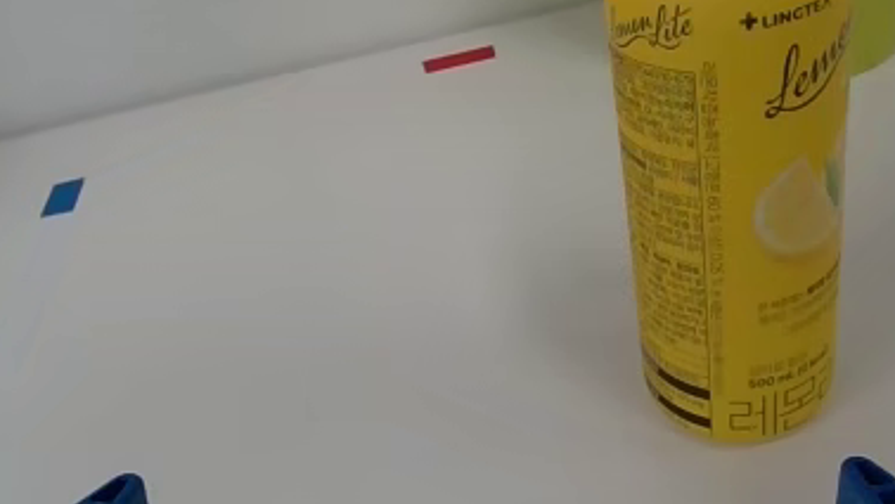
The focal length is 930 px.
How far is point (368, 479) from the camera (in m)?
0.324
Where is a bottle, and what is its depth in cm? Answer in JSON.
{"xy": [728, 13], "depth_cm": 21.6}
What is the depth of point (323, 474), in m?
0.329
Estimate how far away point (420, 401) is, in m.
0.351
